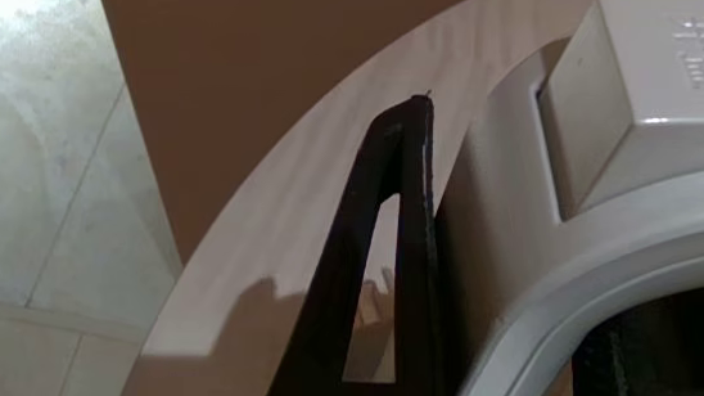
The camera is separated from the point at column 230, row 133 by 0.74 m.
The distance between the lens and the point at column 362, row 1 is 0.58 m.
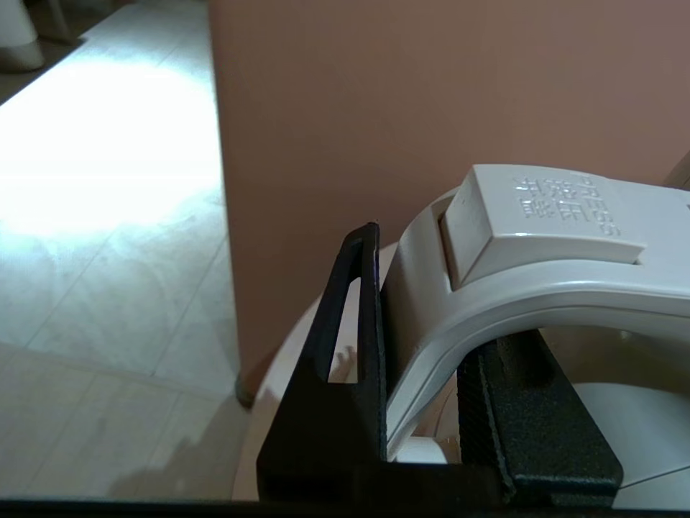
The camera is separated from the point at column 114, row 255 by 1.46 m.
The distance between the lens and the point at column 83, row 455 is 1.08 m.
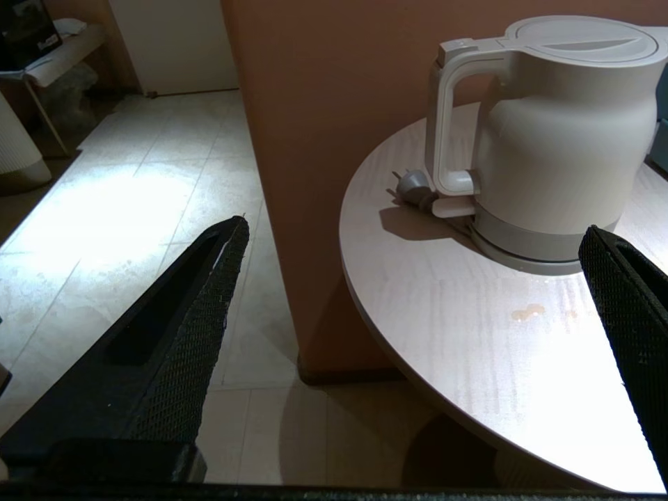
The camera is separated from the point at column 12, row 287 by 1.75 m.
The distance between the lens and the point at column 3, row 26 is 1.98 m.
